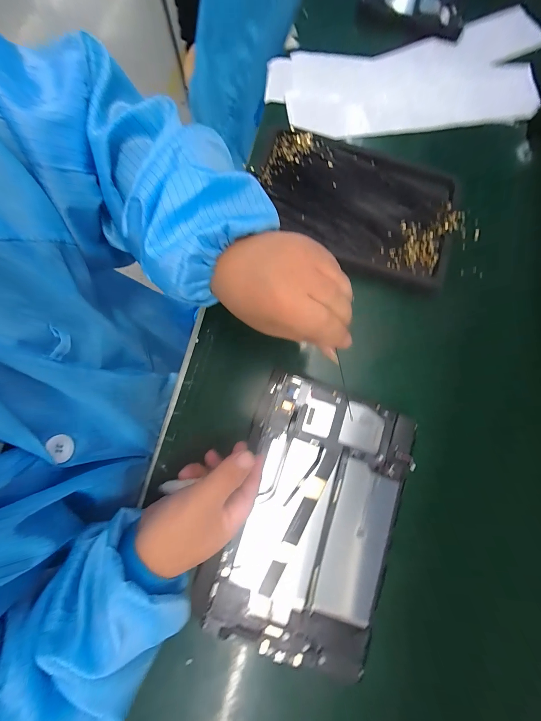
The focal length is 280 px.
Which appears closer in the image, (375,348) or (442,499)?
(442,499)

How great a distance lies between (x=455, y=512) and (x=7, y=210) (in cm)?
74.4

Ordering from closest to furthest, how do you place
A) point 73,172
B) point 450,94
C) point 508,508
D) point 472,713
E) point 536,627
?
point 73,172 → point 472,713 → point 536,627 → point 450,94 → point 508,508

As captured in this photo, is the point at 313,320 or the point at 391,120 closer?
the point at 313,320

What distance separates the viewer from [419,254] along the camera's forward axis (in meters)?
0.327

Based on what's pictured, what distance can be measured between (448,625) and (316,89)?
2.566 ft

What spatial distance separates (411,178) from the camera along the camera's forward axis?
345 millimetres

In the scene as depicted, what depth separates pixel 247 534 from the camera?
0.866 feet

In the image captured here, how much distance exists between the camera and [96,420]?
0.732ft

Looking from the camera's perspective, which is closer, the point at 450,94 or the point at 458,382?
the point at 450,94

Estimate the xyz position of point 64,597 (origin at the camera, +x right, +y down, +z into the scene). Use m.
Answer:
(-0.137, 0.158, 0.184)

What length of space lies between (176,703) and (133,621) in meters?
0.181

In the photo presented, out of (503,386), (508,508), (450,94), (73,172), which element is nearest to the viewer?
(73,172)

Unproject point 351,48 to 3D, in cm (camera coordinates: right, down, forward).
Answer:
(12.3, -47.9, 42.5)

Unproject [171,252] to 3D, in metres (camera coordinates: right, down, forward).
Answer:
(-0.063, -0.069, 0.176)

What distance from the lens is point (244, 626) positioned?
0.247 meters

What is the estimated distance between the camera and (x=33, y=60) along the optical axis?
17.4 centimetres

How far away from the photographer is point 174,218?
17.7 cm

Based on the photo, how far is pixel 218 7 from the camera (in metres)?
0.544

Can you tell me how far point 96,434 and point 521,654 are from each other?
23.35 inches

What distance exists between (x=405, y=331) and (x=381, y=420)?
445mm

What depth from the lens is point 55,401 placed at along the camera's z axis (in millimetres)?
193

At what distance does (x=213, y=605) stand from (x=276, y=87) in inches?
23.68
